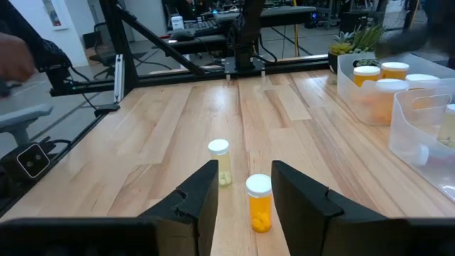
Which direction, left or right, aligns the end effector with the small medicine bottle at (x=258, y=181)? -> I'm going with right.
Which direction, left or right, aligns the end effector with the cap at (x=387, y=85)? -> I'm going with right.
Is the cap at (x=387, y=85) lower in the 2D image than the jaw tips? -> No.
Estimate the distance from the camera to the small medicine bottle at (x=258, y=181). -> The small medicine bottle at (x=258, y=181) sits about 8.9 inches away.
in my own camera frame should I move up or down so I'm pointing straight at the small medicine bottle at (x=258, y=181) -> Down, in its own frame.
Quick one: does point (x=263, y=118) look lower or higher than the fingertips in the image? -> In the image, point (x=263, y=118) appears higher than the fingertips.
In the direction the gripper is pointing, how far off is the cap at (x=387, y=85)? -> I'd say 10.8 inches.
